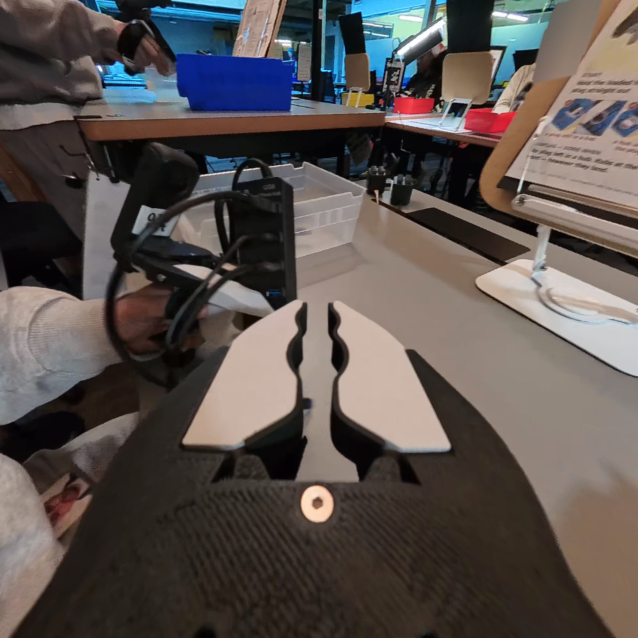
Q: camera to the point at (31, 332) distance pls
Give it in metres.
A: 0.247 m.
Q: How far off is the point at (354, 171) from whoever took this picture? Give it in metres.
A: 3.237 m.
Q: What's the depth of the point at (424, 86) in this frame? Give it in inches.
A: 99.0 in.
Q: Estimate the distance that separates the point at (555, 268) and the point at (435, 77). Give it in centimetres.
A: 298.3 cm.
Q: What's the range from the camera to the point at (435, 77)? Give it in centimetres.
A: 246.4 cm.
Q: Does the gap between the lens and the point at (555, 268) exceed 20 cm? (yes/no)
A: Yes.
